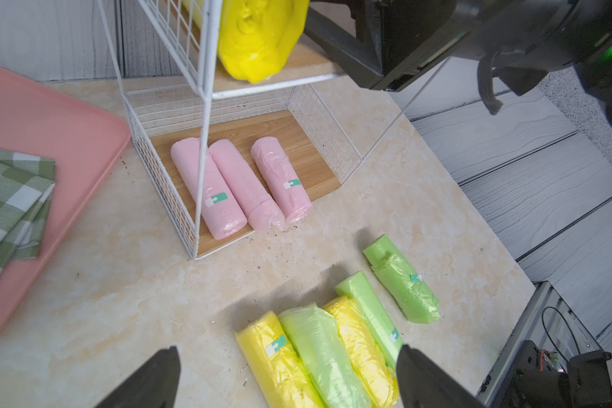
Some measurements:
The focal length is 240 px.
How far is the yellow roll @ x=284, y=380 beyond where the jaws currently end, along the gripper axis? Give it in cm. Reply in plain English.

Counting only the direction the gripper points, the yellow roll @ x=284, y=380 is ahead of the jaw tips by 9.2 centimeters.

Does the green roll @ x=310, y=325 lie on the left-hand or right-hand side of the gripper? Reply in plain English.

Horizontally, the green roll @ x=310, y=325 is offset from the gripper to the right.

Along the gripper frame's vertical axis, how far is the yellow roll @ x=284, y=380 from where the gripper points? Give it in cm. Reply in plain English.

The up/down offset of the yellow roll @ x=284, y=380 from the tool axis, in the tool frame, is 16.7 centimeters down.

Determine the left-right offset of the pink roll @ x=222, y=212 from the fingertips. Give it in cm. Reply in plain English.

The arm's lateral step to align the jaws with the pink roll @ x=222, y=212 is 7.3 centimeters to the left.

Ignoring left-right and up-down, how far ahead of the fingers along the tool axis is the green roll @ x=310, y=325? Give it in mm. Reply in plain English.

In the pointing direction, the distance still to close between the jaws and the green roll @ x=310, y=325 is 131 millimeters.

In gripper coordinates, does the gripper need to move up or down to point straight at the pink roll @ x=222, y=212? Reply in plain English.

For pointing at the pink roll @ x=222, y=212, the required vertical shift in gripper coordinates is down.

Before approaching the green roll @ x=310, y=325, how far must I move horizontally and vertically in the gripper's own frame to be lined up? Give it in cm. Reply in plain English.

The in-plane displacement from the gripper axis to the green roll @ x=310, y=325 amounts to 3.2 centimeters to the right and 13.5 centimeters down.

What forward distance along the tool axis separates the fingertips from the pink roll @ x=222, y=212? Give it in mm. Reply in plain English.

Depth-wise, along the approach, the pink roll @ x=222, y=212 lies in front of the fingers by 206 millimeters.

